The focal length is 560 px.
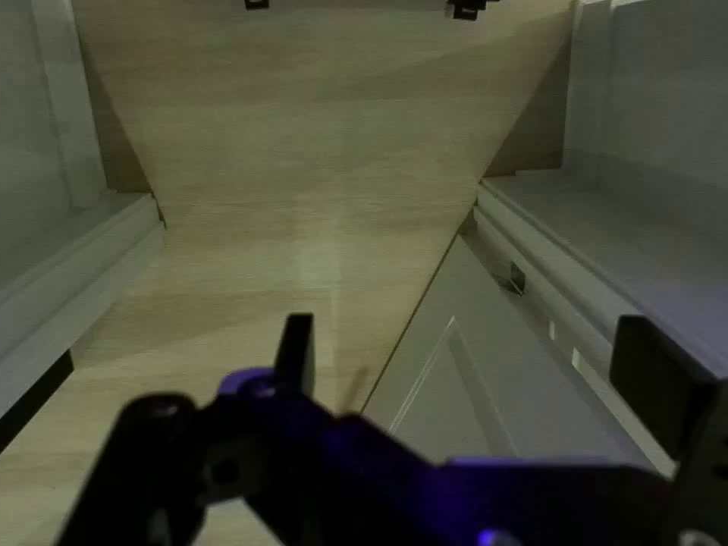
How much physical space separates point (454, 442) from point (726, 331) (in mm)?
498

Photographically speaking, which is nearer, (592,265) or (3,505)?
(592,265)

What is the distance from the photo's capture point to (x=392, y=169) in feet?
4.342

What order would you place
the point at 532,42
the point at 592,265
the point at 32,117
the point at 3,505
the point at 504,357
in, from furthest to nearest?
the point at 3,505, the point at 532,42, the point at 32,117, the point at 504,357, the point at 592,265

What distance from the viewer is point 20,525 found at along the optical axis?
5.275ft

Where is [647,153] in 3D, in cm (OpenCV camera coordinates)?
(51.2, -21.6, 101.5)

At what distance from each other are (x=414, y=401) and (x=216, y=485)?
111.5 cm

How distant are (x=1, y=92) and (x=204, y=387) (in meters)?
0.856

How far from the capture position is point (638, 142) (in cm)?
104.3

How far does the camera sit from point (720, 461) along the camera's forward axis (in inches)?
3.46

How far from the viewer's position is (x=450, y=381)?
3.470 ft

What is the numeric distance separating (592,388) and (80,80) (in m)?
1.169

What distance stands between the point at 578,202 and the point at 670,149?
0.625ft

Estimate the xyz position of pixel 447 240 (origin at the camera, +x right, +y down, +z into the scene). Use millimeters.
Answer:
(207, -83, 1394)

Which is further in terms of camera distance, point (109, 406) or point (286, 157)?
point (109, 406)

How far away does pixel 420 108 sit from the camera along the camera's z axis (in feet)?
4.193

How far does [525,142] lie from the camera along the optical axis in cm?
132.4

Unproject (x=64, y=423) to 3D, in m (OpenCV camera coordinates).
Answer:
(-0.816, 0.411, 1.507)

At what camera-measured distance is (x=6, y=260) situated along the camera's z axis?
835 mm

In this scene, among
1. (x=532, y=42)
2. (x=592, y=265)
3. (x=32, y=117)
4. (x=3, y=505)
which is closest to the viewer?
(x=592, y=265)

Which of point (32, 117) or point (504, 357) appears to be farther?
point (32, 117)

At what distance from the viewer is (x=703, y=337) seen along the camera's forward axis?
20.79 inches
